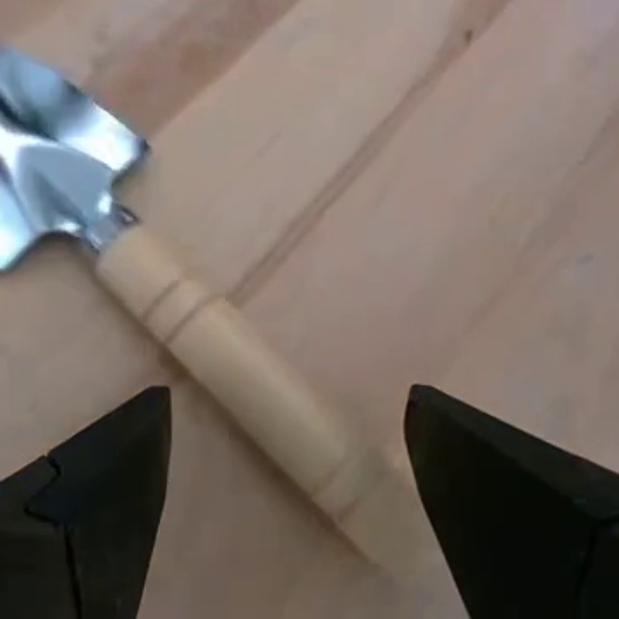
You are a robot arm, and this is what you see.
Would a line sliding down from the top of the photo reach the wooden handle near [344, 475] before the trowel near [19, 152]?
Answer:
no
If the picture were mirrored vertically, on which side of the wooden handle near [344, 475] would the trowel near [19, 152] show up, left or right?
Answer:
left
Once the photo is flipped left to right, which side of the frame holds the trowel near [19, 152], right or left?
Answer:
right
